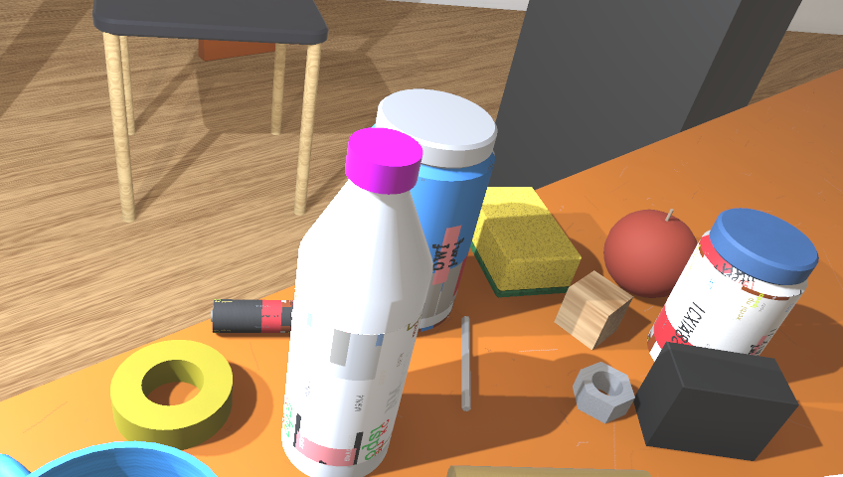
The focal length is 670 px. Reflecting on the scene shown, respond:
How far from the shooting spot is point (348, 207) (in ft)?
0.897

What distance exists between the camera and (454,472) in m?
0.346

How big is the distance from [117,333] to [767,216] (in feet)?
3.728

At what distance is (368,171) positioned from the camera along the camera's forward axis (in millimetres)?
259

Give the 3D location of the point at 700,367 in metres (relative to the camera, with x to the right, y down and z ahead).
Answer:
(0.164, 0.076, 0.396)

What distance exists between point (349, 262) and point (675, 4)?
1.136 m

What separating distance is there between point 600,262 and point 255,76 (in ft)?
5.984

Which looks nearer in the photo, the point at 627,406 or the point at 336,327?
the point at 336,327

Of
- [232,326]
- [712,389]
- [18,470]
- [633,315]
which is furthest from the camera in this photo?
[633,315]

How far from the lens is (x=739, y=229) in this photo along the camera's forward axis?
0.413m

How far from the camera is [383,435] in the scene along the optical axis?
1.146ft

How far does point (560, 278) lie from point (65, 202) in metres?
1.346

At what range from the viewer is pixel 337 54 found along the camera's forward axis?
95.14 inches

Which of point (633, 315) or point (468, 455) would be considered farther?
point (633, 315)

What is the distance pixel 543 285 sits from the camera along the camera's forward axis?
1.656ft

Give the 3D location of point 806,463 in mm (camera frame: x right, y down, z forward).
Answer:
(245, 143, 427)

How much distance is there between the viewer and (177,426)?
34.4cm
